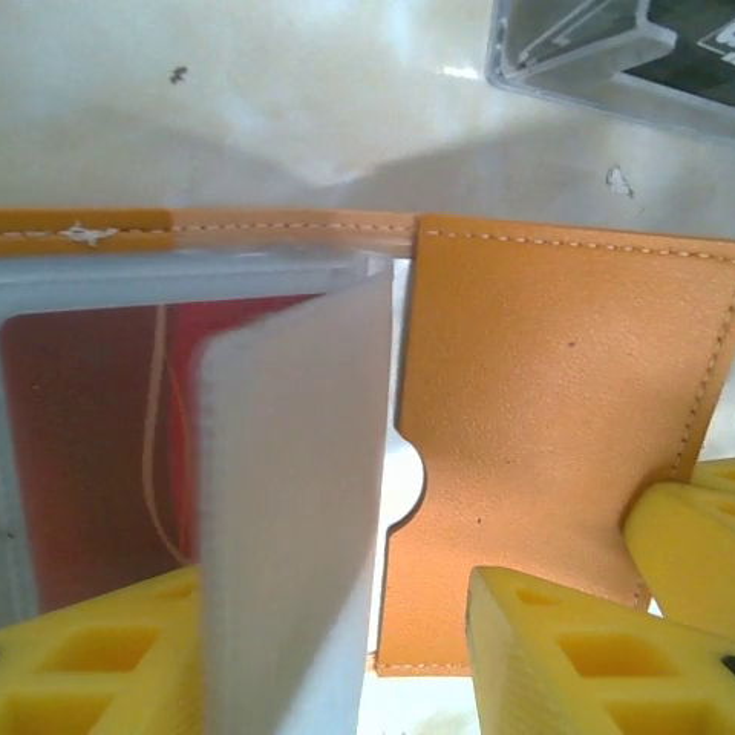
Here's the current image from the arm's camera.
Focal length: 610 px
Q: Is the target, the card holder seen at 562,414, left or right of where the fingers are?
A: right
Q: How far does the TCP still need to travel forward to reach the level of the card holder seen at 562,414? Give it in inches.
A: 1.2 in
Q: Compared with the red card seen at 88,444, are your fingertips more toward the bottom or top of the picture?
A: bottom
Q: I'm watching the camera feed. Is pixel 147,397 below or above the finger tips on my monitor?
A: above
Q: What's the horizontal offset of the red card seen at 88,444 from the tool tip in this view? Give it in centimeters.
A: left 3.9 cm
